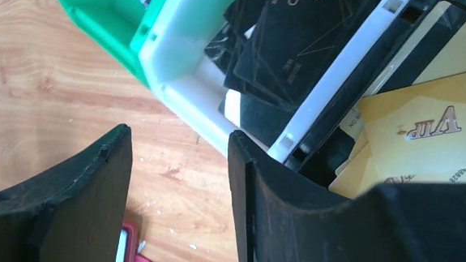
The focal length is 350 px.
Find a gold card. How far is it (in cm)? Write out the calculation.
Position in the image: (457, 122)
Opposite edges: (442, 78), (462, 166)
Size in the image = √((462 - 442)² + (166 - 78)²) = 90 px
Actual size ≈ 5.3 cm
Distance from the camera = focal length × actual size / size in the image = 350 × 5.3 / 90 = 20.6 cm
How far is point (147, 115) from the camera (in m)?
0.34
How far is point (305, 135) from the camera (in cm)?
19.0
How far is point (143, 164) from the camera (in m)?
0.35
